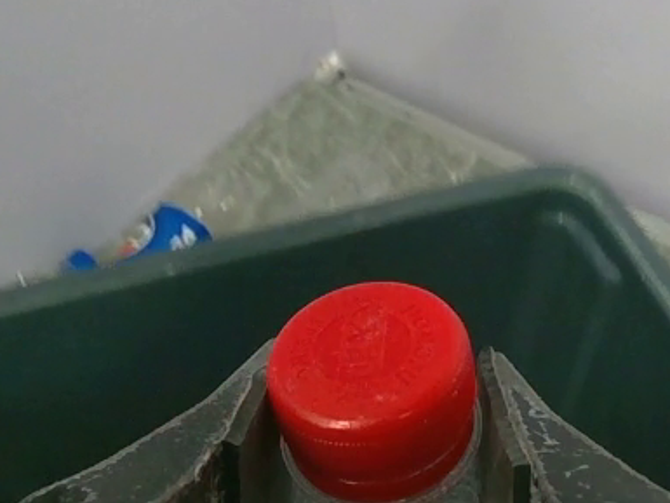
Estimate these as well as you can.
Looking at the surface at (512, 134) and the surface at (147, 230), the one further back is the surface at (512, 134).
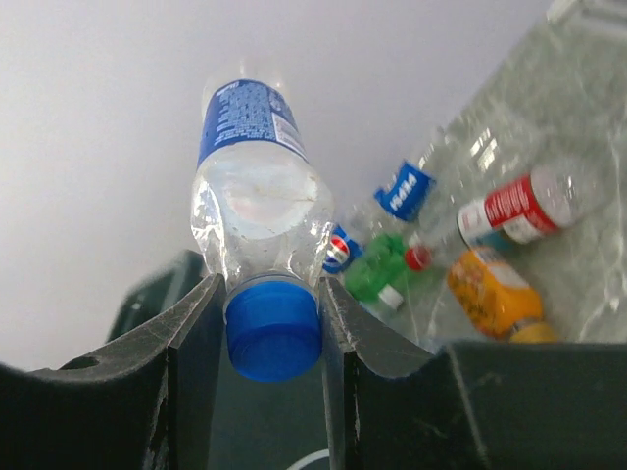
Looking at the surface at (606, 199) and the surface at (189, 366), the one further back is the surface at (606, 199).
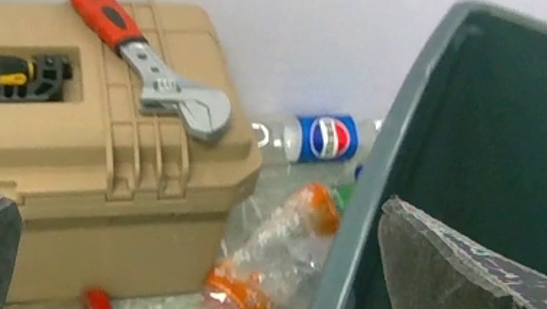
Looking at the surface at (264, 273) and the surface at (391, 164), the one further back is the surface at (264, 273).
